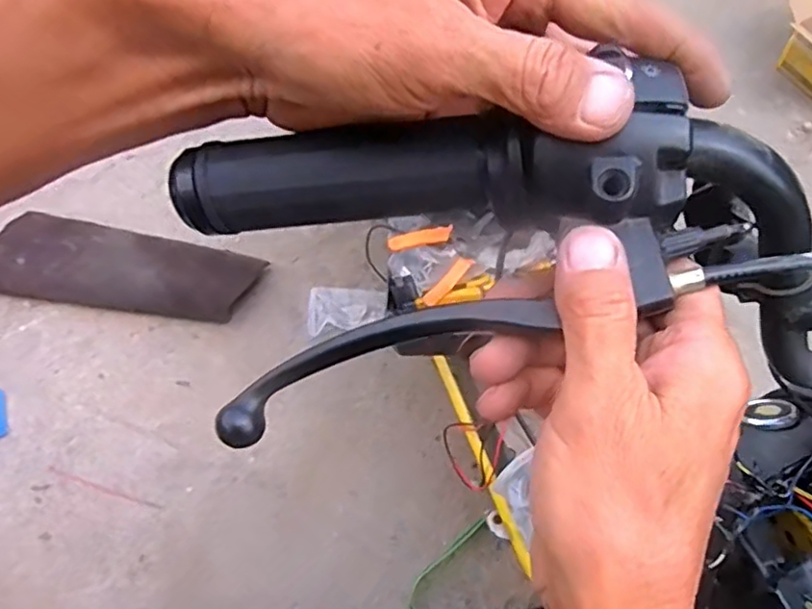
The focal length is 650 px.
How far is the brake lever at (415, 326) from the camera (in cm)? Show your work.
Opposite edges: (221, 409), (662, 258)
True size ≈ 17.0 cm
Size in the image = √((662 − 221)² + (409 − 258)²) = 466 px
Distance = focal length × true size ÷ size in the image = 650 × 17.0 ÷ 466 = 23.7 cm
